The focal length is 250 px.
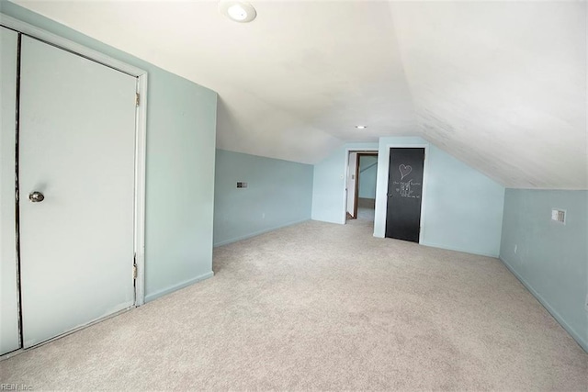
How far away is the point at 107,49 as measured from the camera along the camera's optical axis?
1.82 metres

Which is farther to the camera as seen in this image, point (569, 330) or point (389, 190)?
point (389, 190)

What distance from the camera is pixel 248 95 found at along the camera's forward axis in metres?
2.90

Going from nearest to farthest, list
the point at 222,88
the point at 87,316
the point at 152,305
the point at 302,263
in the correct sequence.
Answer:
the point at 87,316, the point at 152,305, the point at 222,88, the point at 302,263

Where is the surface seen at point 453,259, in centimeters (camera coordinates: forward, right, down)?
(383, 241, 96)

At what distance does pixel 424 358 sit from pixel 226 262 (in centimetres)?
241

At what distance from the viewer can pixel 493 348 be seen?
5.81 feet

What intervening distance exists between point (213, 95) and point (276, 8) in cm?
145

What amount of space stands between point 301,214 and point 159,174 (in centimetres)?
430

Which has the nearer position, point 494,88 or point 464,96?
point 494,88

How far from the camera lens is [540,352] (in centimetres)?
175

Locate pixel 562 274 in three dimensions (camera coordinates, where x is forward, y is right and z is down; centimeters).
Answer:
(215, 229, 67)

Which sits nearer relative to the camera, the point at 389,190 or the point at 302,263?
the point at 302,263

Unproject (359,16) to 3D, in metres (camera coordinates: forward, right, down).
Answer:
(1.38, 0.36, -0.98)

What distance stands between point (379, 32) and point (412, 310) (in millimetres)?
2196

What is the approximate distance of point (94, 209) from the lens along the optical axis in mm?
1810

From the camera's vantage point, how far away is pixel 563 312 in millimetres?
2094

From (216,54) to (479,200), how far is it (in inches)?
173

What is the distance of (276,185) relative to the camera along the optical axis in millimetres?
5258

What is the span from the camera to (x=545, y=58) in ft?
3.45

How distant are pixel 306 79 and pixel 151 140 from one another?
1.46 m

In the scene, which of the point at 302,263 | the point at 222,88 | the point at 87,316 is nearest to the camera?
the point at 87,316

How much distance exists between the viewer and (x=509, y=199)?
3.71 metres
